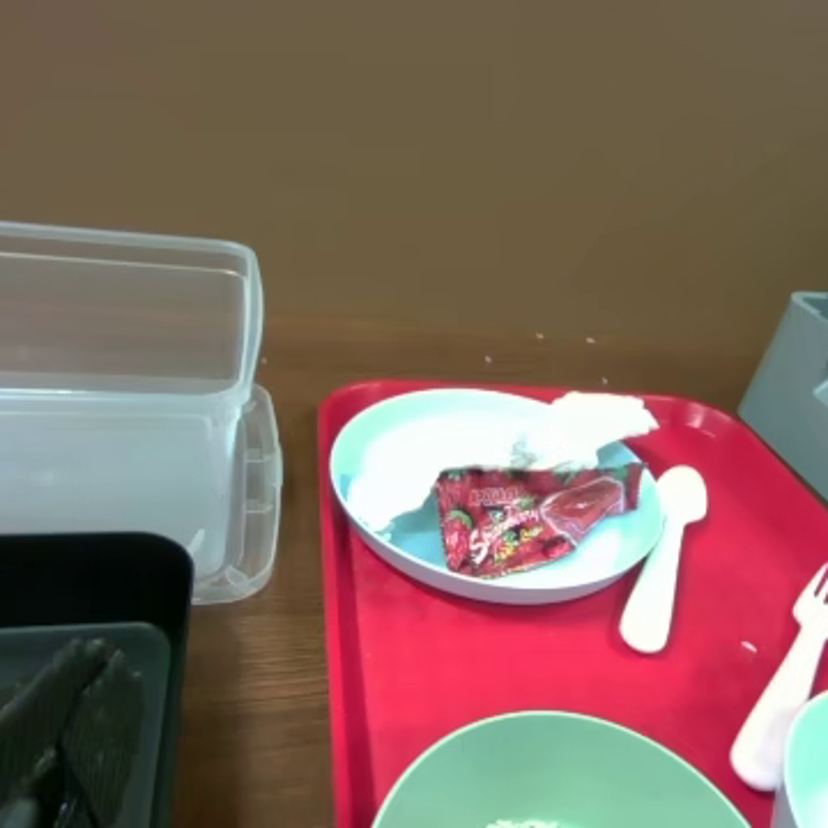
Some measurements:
Give the horizontal offset in the image from the fingertips to the white spoon. [cm] Use a full sentence.
Answer: The TCP must translate sideways to align with the white spoon, by 6.9 cm to the right.
Relative to where the hand is now, is the white napkin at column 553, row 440 left or right? Use a full sentence.
Answer: The lateral correction needed for the white napkin is to the right.
By how much should the gripper move forward to bring its tips level with the white spoon, in cm? Use a full sentence.
Answer: The remaining forward travel before the fingers are even with the white spoon is 19.5 cm.
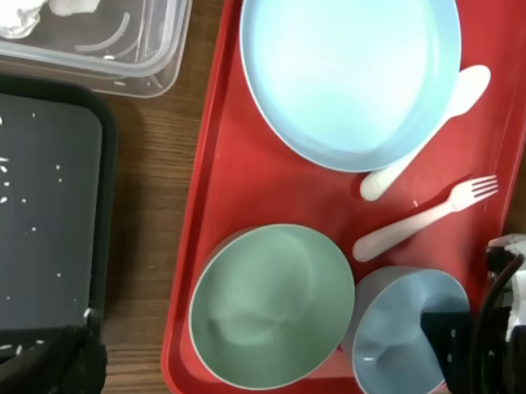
Give the horizontal offset in the image from the fingertips to the white spoon at column 476, row 75. [cm] Use a full sentence.
Answer: The TCP must translate sideways to align with the white spoon at column 476, row 75, by 14.6 cm to the right.
By how much should the gripper move forward to bring its tips level with the white spoon at column 476, row 75, in cm? Use a full sentence.
Answer: The remaining forward travel before the fingers are even with the white spoon at column 476, row 75 is 29.7 cm.
